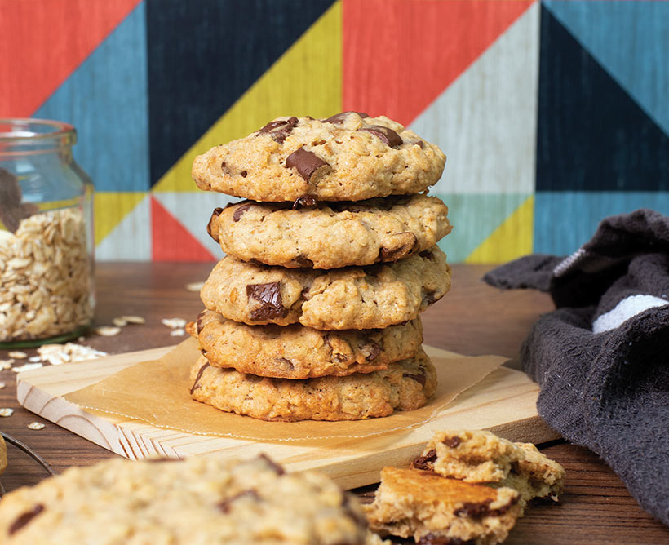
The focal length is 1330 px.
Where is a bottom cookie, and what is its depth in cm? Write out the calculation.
Pixel: (318, 392)
Edge pixels: (191, 392), (436, 387)
Apparent size = sqrt((436 - 191)**2 + (392 - 387)**2) = 245 px
Real size ~ 8.4 cm
Depth = focal length * real size / apparent size = 1330 * 8.4 / 245 = 45.6 cm
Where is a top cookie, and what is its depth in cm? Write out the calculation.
Pixel: (322, 161)
Edge pixels: (192, 166), (445, 156)
Apparent size = sqrt((445 - 192)**2 + (166 - 156)**2) = 253 px
Real size ~ 8.5 cm
Depth = focal length * real size / apparent size = 1330 * 8.5 / 253 = 44.7 cm
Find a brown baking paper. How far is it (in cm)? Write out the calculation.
Pixel: (195, 417)
Edge pixels: (64, 397), (505, 358)
Apparent size = sqrt((505 - 64)**2 + (397 - 358)**2) = 443 px
Real size ~ 15.4 cm
Depth = focal length * real size / apparent size = 1330 * 15.4 / 443 = 46.2 cm
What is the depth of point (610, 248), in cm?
52.2
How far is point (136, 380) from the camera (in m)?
0.48
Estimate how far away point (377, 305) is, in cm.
44.3
